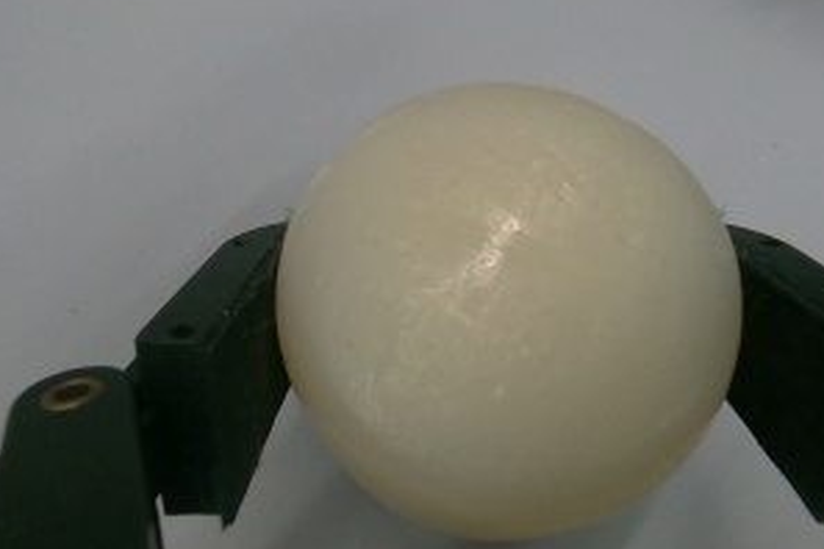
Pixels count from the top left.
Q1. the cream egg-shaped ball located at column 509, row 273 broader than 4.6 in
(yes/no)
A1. No

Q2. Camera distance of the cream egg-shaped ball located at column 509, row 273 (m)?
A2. 0.071 m

